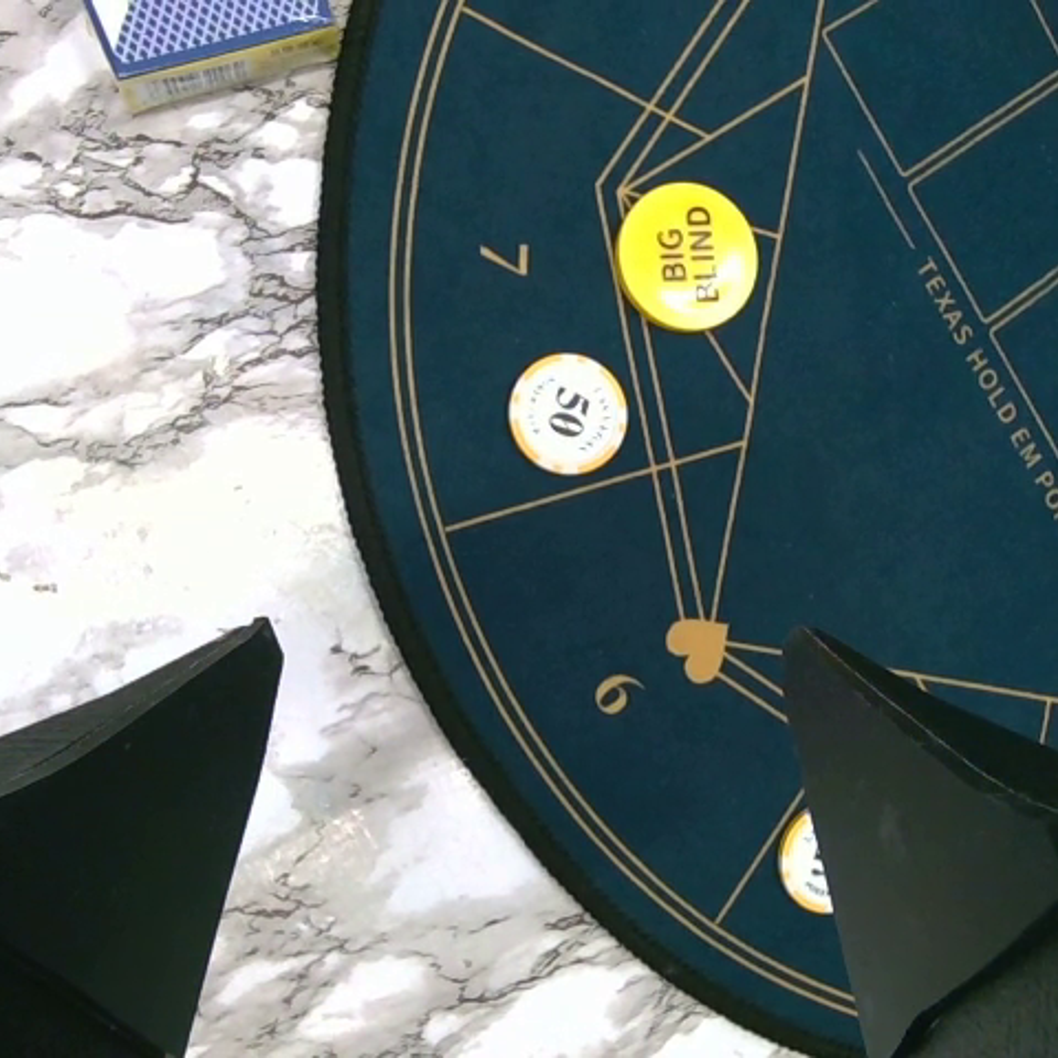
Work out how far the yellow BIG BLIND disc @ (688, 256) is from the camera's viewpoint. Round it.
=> 0.30 meters
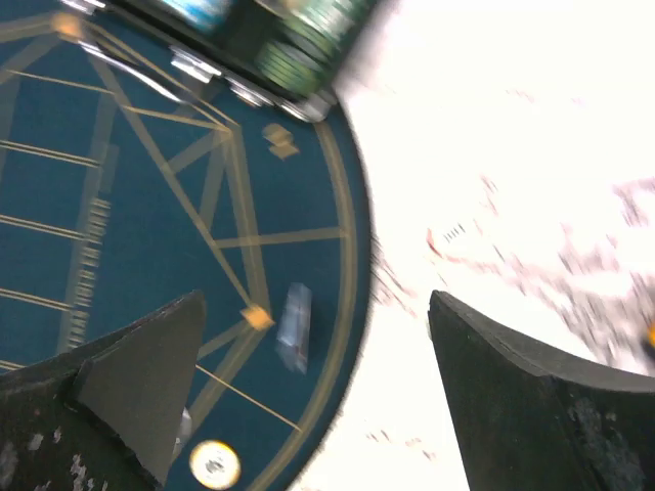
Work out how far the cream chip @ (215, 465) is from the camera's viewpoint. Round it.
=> 0.34 meters
